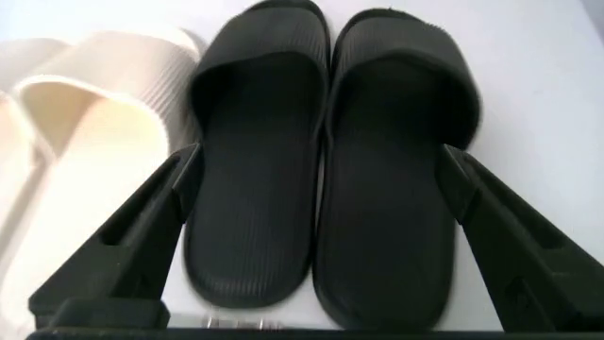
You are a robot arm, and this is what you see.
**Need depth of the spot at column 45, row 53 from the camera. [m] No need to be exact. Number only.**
0.36

